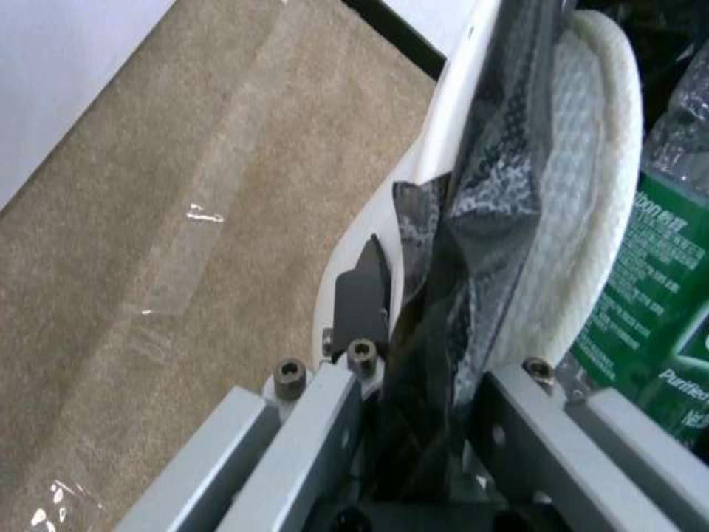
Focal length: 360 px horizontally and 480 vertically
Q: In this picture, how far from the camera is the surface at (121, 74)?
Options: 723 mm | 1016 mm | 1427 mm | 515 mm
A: 515 mm
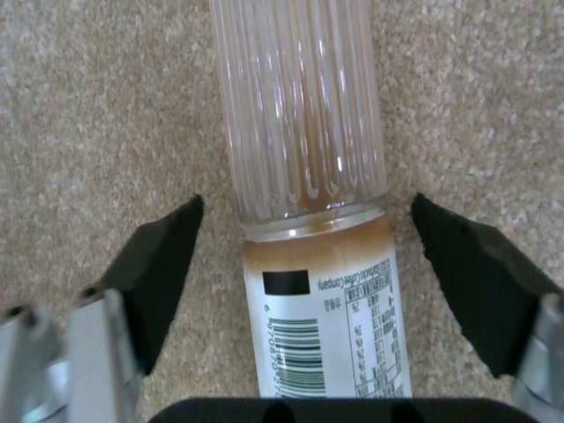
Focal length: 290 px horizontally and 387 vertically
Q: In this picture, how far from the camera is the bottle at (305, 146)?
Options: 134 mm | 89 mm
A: 89 mm
